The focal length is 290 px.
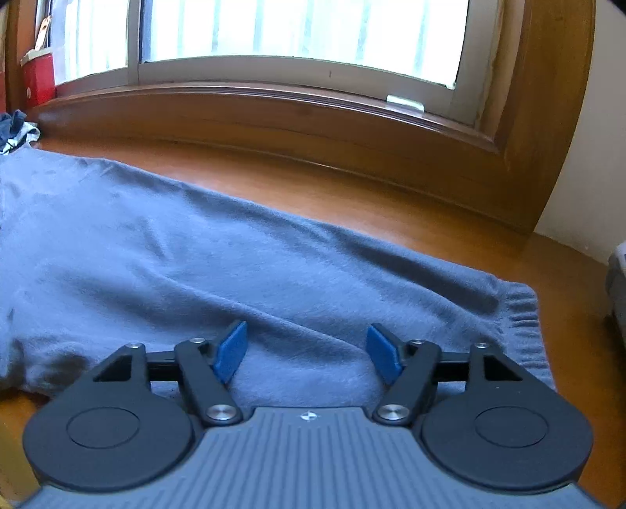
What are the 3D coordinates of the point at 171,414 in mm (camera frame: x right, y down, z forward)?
(-29, 31, 49)

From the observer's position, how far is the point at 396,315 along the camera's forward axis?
0.481 ft

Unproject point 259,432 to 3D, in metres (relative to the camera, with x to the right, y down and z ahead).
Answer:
(-0.010, 0.032, 0.048)

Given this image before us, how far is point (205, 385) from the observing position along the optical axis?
0.211 feet

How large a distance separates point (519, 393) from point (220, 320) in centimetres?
12.5

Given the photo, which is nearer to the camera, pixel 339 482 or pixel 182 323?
pixel 339 482

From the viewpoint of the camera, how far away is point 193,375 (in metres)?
0.068

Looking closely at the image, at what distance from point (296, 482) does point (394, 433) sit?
0.020 meters

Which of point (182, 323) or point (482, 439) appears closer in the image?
point (482, 439)

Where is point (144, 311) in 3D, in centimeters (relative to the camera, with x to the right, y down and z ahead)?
(-8.9, 2.6, 13.8)

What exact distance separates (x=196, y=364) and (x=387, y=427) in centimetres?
5.3

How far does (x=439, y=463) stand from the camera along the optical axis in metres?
0.039

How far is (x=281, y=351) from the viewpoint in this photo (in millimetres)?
129

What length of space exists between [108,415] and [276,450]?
0.036 metres

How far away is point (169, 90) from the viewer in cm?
36.2

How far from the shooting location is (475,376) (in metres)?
0.064

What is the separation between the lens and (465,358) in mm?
81

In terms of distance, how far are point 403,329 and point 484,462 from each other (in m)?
0.105

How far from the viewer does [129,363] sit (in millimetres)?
71
